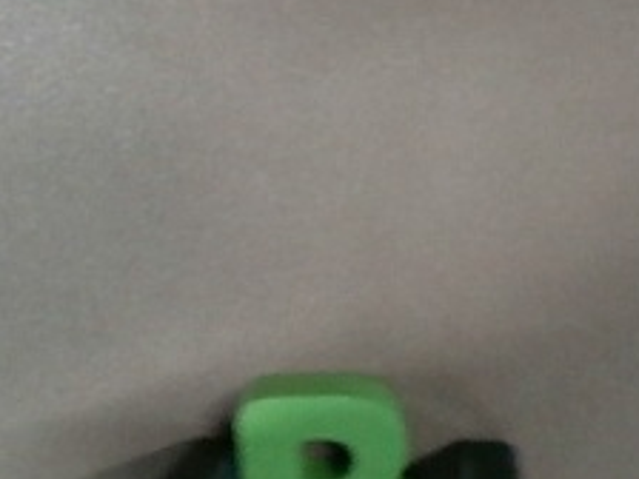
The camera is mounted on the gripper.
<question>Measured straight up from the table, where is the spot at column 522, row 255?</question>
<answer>It's 0.0 centimeters up.</answer>
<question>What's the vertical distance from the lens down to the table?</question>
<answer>The camera is at 14.2 centimeters.</answer>
